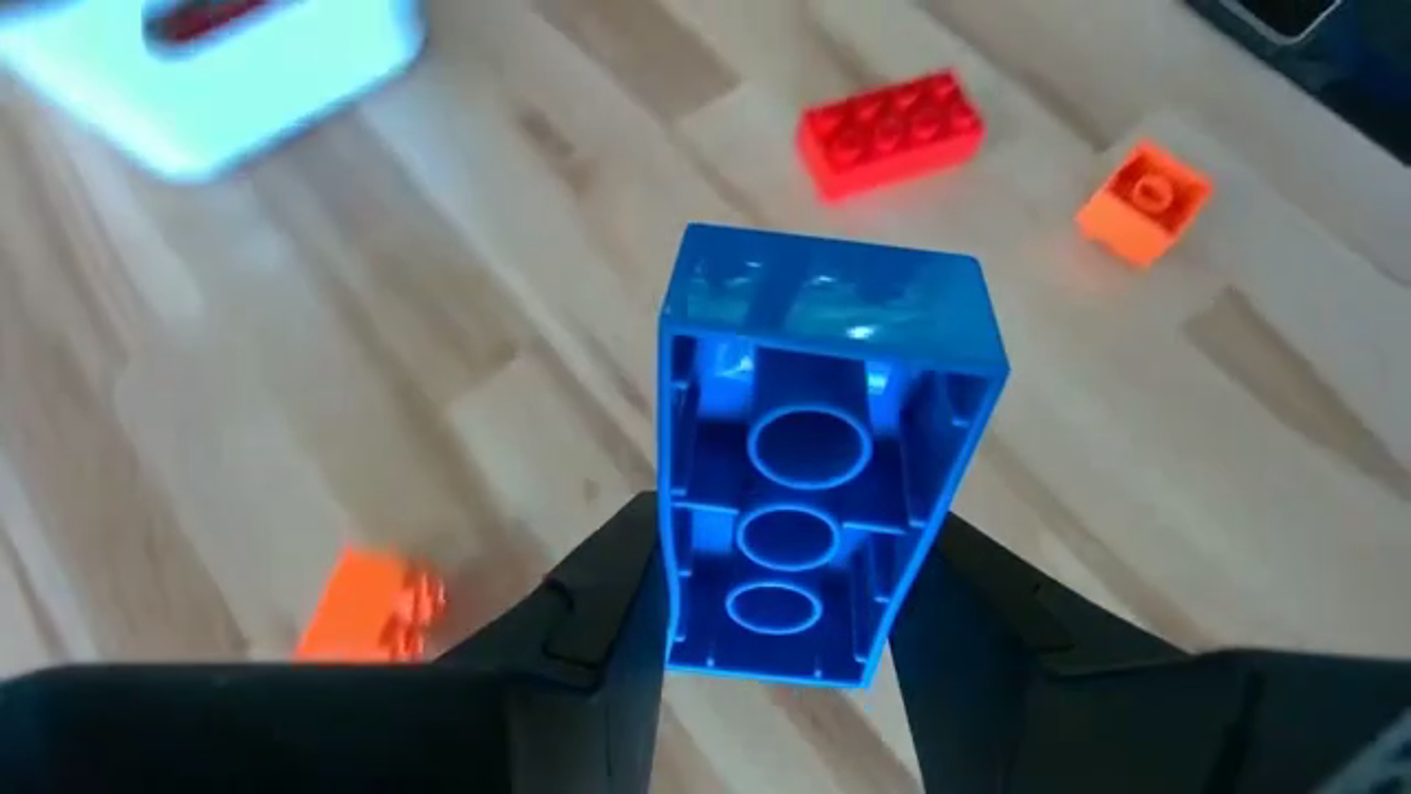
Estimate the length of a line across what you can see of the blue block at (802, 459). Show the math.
Physical size ≈ 3.0 cm
Opposite edges: (659, 443), (959, 478)
Size in pixels = sqrt((959 - 659)^2 + (478 - 443)^2) = 302 px
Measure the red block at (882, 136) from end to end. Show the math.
Physical size ≈ 6.7 cm
Opposite edges: (805, 159), (974, 110)
Size in pixels = sqrt((974 - 805)^2 + (159 - 110)^2) = 176 px
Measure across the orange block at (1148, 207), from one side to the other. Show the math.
Physical size ≈ 3.1 cm
Opposite edges: (1112, 177), (1179, 234)
Size in pixels = sqrt((1179 - 1112)^2 + (234 - 177)^2) = 88 px
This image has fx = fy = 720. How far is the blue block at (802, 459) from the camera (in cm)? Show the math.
Distance = focal length * physical size / size in pixels = 720 * 3.0 / 302 = 7.2 cm
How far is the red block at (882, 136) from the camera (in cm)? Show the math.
Distance = focal length * physical size / size in pixels = 720 * 6.7 / 176 = 27.4 cm
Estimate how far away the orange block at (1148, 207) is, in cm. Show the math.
Distance = focal length * physical size / size in pixels = 720 * 3.1 / 88 = 25.4 cm
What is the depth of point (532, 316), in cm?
25.3
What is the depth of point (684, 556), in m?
0.088
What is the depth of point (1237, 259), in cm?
27.0
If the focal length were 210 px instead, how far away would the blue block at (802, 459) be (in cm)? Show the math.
Distance = focal length * physical size / size in pixels = 210 * 3.0 / 302 = 2.1 cm
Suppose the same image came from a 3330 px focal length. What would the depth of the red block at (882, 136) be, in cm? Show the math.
Distance = focal length * physical size / size in pixels = 3330 * 6.7 / 176 = 126.8 cm
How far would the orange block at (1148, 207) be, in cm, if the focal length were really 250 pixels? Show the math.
Distance = focal length * physical size / size in pixels = 250 * 3.1 / 88 = 8.8 cm
